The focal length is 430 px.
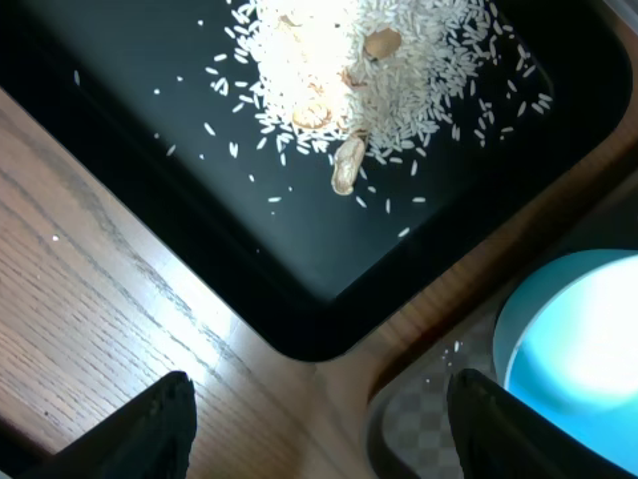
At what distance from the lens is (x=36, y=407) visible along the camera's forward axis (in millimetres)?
253

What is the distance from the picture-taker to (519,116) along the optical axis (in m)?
0.206

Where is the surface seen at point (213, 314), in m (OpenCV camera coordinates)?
(-0.058, 0.041, 0.237)

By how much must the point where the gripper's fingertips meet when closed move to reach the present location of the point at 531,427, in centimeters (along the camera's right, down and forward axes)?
(3.4, -0.5, -2.9)

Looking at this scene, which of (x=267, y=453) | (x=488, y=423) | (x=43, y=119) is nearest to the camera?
(x=488, y=423)

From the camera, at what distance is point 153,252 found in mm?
228

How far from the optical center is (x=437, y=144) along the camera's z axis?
0.209 metres

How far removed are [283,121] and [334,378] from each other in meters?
0.143

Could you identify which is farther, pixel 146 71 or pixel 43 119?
pixel 146 71

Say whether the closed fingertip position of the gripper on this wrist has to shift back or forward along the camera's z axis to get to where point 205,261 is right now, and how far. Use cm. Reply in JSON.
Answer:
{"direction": "forward", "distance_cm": 10.2}

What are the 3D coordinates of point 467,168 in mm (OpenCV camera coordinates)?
(73, -35, 212)

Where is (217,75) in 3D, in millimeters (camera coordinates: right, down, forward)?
(-48, -77, 202)

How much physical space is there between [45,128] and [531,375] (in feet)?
0.857

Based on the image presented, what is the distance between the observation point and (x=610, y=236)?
22.0 centimetres

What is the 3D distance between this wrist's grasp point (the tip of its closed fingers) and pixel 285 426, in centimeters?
17.8

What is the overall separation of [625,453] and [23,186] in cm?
34.2

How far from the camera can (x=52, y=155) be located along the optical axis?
0.705 feet

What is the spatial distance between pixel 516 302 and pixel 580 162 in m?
0.076

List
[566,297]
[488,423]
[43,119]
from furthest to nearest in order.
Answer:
[566,297] → [43,119] → [488,423]

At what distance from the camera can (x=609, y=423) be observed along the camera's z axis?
0.777 feet

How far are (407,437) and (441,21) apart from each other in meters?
0.222

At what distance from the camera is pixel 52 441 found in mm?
259

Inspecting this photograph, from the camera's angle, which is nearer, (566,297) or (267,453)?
(566,297)

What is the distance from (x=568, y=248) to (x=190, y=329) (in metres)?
0.206

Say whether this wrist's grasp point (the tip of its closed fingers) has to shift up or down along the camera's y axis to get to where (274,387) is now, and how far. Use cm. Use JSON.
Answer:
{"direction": "down", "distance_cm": 5.1}

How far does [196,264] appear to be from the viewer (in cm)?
18.7

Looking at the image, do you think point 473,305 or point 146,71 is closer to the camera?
point 146,71
